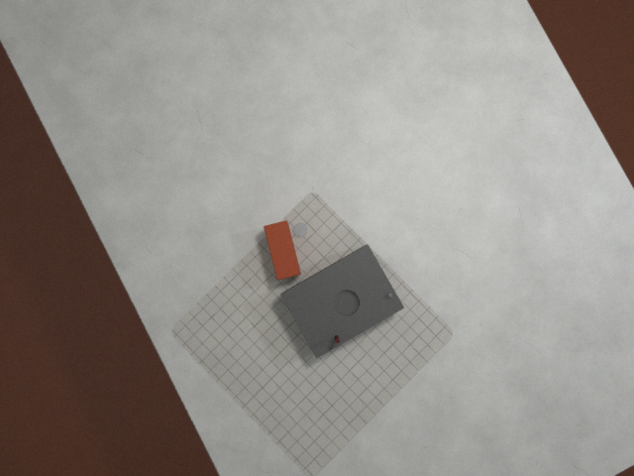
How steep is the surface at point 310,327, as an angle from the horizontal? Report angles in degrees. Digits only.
0
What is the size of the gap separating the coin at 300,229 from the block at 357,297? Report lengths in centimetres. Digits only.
6
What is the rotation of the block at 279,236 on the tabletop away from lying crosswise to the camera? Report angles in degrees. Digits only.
76
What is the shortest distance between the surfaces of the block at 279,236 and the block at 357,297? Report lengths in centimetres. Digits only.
1
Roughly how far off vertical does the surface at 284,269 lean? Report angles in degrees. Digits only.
90
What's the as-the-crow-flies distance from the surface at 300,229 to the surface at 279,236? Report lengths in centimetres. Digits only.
5
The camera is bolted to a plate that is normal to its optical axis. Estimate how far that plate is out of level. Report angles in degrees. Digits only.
3
